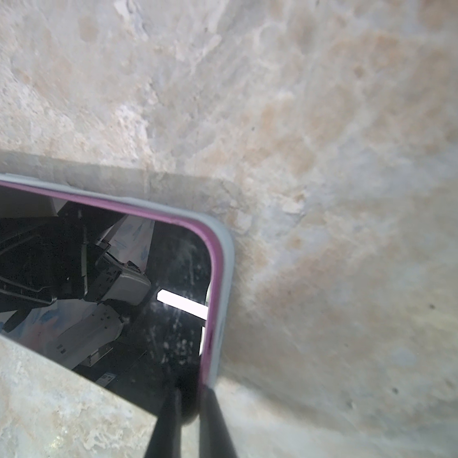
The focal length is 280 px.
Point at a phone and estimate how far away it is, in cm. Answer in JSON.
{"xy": [98, 276], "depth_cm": 11.1}
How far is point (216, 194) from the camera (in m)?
0.094
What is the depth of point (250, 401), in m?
0.104
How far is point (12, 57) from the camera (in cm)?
11.8
